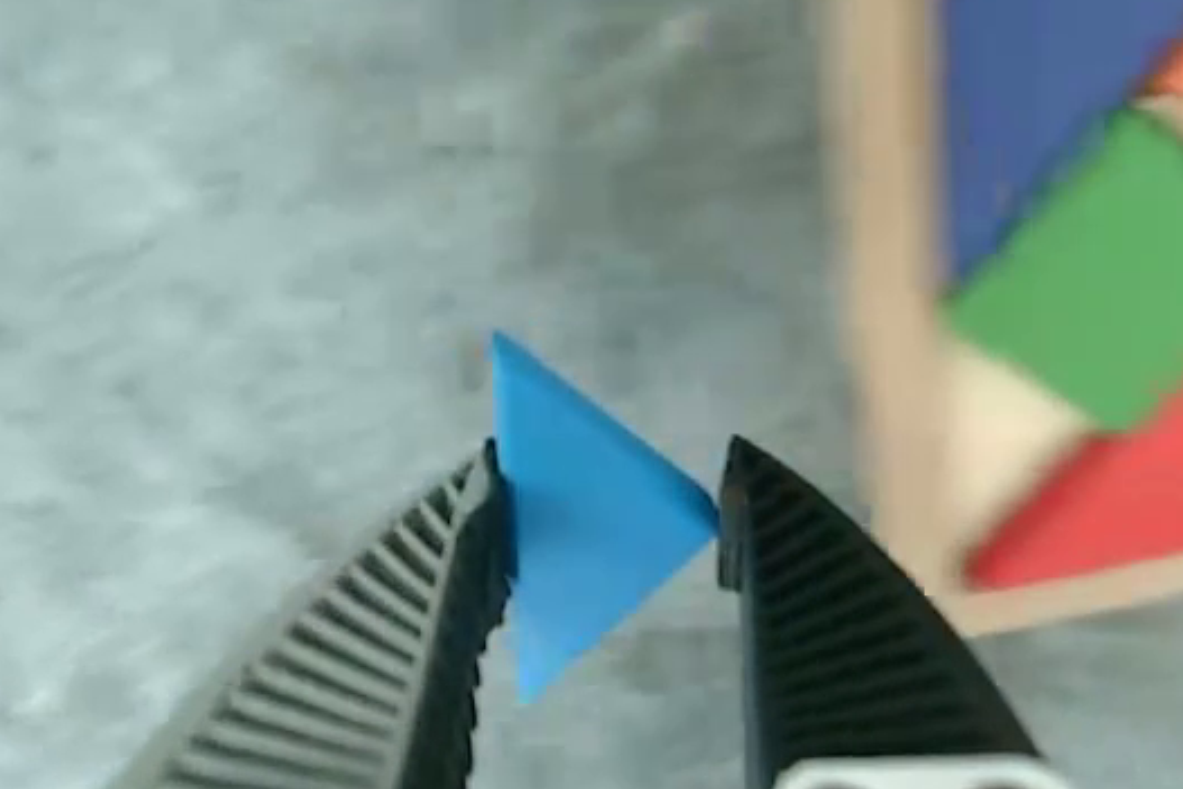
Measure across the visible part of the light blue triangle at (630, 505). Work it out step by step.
Actual size ~ 2.3 cm
Edge pixels: (513, 517), (712, 498)
Size in pixels = sqrt((712 - 513)**2 + (517 - 498)**2) = 200 px
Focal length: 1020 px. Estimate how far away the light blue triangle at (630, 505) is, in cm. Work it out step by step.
Depth = focal length * actual size / size in pixels = 1020 * 2.3 / 200 = 11.7 cm
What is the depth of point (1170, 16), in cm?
12.2
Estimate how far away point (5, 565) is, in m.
0.17
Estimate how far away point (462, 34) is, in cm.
12.7
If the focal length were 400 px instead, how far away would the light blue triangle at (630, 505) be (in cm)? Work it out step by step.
Depth = focal length * actual size / size in pixels = 400 * 2.3 / 200 = 4.6 cm
